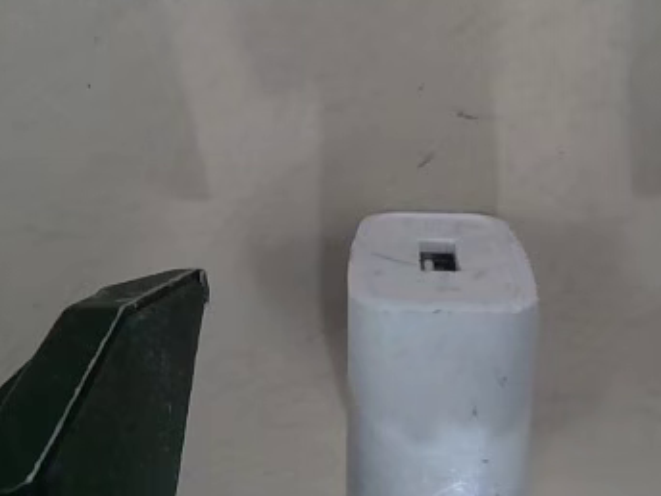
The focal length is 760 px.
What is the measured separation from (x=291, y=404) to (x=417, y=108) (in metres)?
0.052

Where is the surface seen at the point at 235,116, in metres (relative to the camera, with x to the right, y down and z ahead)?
(-0.014, -0.019, 0.109)

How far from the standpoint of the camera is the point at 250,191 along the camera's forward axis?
0.370ft

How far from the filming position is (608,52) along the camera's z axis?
9.9 centimetres

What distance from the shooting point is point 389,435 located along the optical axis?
93 millimetres

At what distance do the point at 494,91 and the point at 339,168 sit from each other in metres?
0.025

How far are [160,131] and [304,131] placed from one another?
0.069 feet

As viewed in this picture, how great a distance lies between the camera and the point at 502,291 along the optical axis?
89mm

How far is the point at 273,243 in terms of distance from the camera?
116mm

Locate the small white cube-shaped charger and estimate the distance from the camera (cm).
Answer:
(440,414), 9.0 cm

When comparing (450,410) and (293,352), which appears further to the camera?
(293,352)

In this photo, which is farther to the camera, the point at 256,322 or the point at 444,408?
the point at 256,322

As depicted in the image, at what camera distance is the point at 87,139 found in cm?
11.3

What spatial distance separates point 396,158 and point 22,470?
65 mm

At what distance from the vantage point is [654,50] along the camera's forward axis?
0.323ft

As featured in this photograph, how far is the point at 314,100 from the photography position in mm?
107

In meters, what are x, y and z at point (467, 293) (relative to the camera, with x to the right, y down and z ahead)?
(0.016, 0.005, 0.089)
